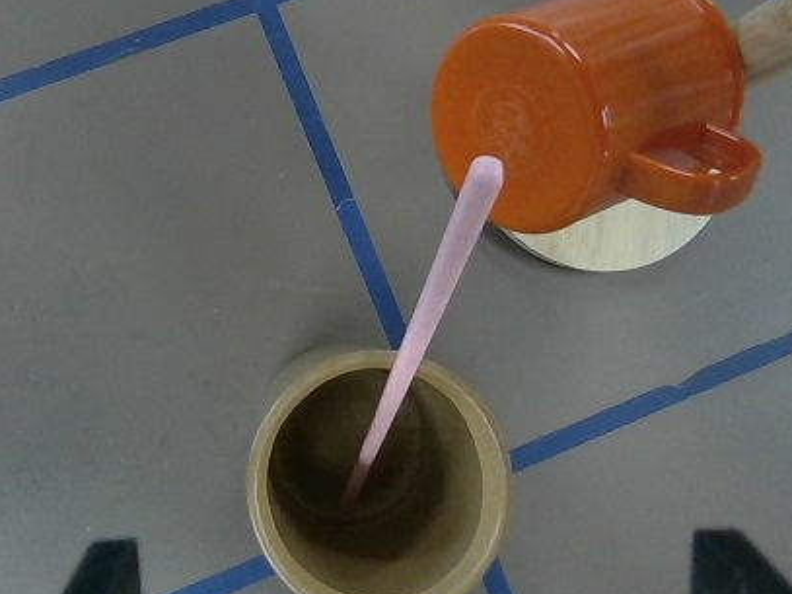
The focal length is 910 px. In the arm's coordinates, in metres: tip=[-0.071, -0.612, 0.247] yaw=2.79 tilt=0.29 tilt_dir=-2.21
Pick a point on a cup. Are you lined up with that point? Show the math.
Cup: at (392, 559)
Where the gripper would land: (330, 452)
Error right in the image ≈ 0.018 m
Error up in the image ≈ -0.033 m
Image right, in the arm's axes = (cos(yaw), sin(yaw)) = (cos(2.79), sin(2.79)) = (-0.939, 0.344)
Image up, in the arm's axes = (-sin(yaw), cos(yaw)) = (-0.344, -0.939)
Move = error right · image right + error up · image up = 0.018 · (-0.939, 0.344) + (-0.033) · (-0.344, -0.939) = (-0.006, 0.037) m
New position = tip + move = (-0.071, -0.612) + (-0.006, 0.037) = (-0.077, -0.575) m
Length of the move = √((-0.006)² + 0.037²) = 0.037 m
Lined up (within 0.02 m)? 0.037 ≥ 0.02, so no
